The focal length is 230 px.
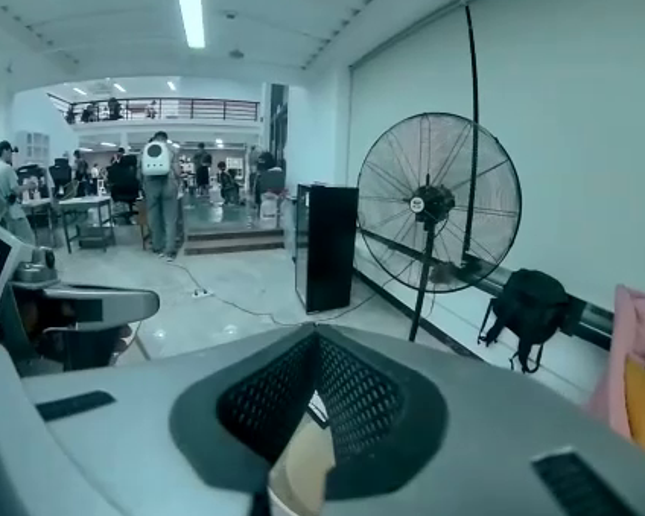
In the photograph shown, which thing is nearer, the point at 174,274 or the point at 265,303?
the point at 265,303

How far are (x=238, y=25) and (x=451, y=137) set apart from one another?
2915mm

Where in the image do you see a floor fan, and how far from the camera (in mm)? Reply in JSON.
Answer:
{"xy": [437, 204], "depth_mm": 942}

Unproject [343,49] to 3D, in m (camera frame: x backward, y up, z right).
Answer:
(-2.087, 2.515, 0.272)

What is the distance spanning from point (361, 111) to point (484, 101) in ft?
5.481

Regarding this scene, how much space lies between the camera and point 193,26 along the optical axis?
131.5cm

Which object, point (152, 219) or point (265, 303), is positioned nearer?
point (265, 303)

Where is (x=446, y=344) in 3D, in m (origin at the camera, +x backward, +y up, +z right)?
(-1.619, -0.680, 0.925)

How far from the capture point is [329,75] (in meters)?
2.625

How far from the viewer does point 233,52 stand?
195.7 cm

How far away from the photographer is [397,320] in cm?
196.6

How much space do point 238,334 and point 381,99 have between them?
2680 millimetres

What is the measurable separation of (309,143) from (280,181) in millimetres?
972

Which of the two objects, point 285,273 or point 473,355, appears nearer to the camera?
point 473,355

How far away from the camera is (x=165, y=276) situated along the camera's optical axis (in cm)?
237.4

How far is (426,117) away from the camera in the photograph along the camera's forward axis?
81.1cm

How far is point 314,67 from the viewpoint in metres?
2.894

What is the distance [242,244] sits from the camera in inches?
136.68
